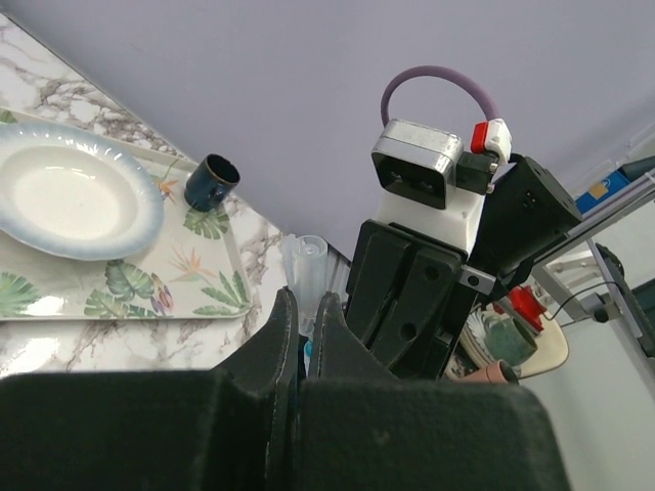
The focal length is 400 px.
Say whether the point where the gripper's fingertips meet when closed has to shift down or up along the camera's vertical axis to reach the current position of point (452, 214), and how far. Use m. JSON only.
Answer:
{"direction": "up", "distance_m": 0.039}

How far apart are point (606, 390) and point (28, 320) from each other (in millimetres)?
2619

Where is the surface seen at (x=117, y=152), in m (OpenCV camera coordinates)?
(-0.296, -0.136, 0.553)

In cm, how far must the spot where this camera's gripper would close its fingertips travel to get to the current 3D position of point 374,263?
7.9

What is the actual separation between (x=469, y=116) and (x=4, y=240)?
2.239 ft

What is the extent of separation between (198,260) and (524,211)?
0.47 metres

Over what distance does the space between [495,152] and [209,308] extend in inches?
17.98

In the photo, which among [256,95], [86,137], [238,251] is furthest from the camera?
[256,95]

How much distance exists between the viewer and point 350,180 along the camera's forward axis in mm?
774

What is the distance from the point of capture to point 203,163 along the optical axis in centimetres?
61.5

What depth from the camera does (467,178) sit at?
202 mm

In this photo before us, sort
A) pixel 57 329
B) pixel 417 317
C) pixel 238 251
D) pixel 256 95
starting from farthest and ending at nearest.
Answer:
1. pixel 256 95
2. pixel 238 251
3. pixel 57 329
4. pixel 417 317

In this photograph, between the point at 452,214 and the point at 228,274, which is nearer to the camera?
the point at 452,214

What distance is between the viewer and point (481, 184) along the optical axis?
20.1cm

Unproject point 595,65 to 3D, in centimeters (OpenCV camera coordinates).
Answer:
(42.3, -29.5, 63.3)

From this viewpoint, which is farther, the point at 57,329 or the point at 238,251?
the point at 238,251

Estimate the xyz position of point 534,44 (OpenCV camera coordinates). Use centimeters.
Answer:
(32.1, -32.4, 62.3)

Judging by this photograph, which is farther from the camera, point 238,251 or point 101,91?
point 101,91

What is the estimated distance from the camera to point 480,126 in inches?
8.19

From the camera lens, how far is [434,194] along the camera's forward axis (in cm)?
21.4

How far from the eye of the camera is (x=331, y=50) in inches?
25.79

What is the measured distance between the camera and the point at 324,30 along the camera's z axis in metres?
0.64

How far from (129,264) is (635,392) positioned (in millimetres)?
2514

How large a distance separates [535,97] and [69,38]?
815mm

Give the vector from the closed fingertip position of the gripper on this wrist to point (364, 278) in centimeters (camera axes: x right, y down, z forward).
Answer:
(2.6, -0.3, 7.3)

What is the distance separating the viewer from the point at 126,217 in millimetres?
523

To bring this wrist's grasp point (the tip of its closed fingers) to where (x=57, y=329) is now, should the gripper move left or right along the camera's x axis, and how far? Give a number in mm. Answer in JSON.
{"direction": "left", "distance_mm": 280}
